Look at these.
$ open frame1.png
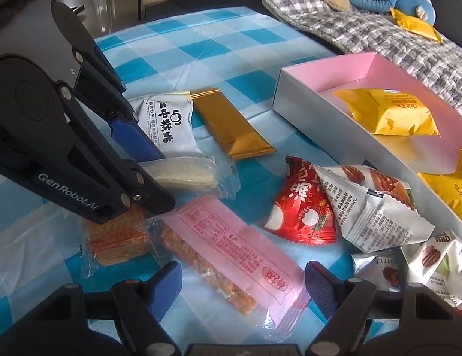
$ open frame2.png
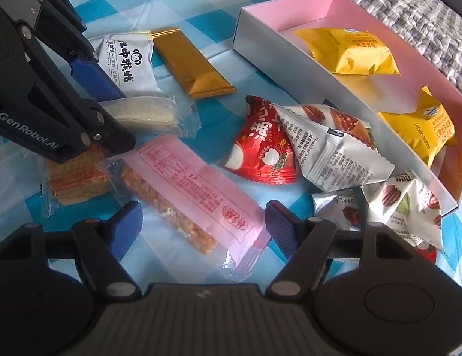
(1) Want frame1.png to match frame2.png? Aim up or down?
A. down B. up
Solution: A
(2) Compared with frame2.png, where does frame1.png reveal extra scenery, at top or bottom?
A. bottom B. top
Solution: B
